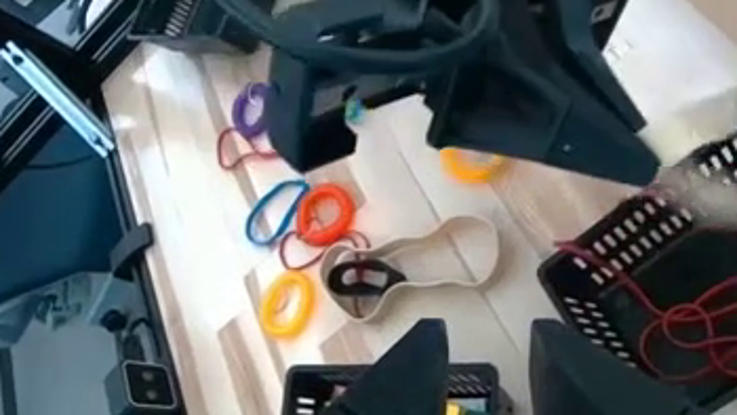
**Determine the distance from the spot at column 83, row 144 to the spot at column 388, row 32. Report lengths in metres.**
0.713m

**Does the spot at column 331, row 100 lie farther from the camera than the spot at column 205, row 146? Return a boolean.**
false

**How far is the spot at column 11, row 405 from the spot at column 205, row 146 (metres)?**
1.965m

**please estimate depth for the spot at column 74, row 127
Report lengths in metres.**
0.788m

